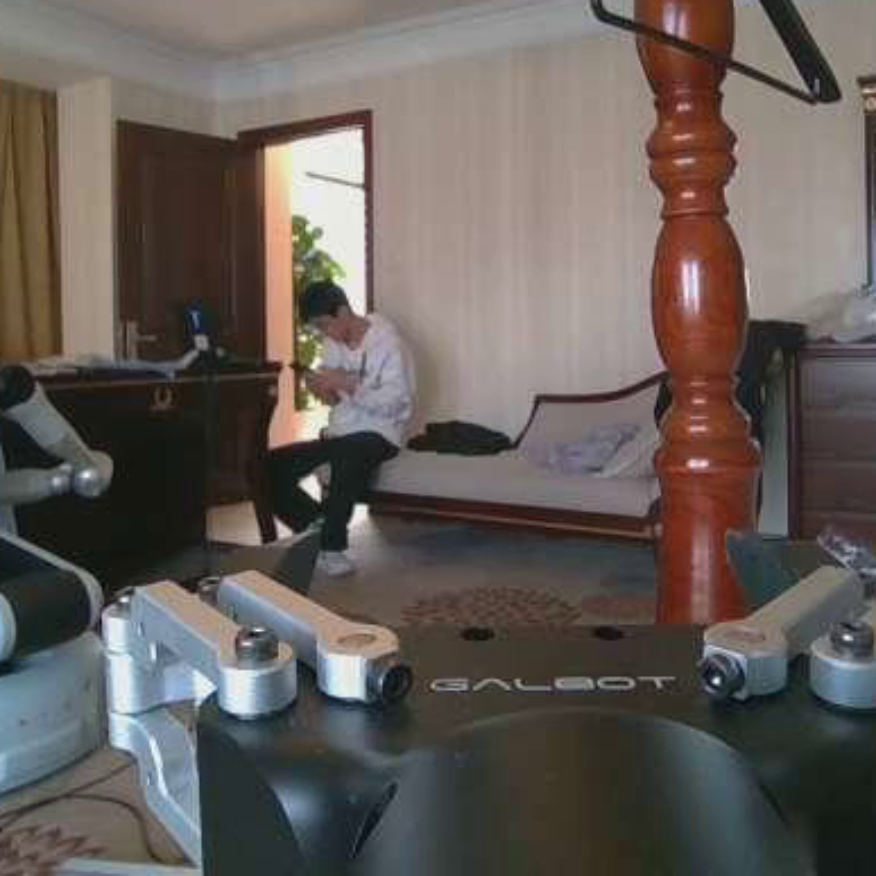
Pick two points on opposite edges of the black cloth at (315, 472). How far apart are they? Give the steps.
True span ≈ 41.9 cm
Edge pixels: (273, 449), (362, 497)
Apparent span = √((362 - 273)² + (497 - 449)²) = 101 px
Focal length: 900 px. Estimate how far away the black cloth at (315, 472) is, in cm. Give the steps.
Depth = focal length · true span / apparent span = 900 · 41.9 / 101 = 373.4 cm
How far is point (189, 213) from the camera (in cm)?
477.8
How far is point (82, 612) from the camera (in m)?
1.86
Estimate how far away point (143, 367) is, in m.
3.08
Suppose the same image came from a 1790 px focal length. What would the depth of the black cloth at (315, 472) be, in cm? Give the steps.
Depth = focal length · true span / apparent span = 1790 · 41.9 / 101 = 742.6 cm
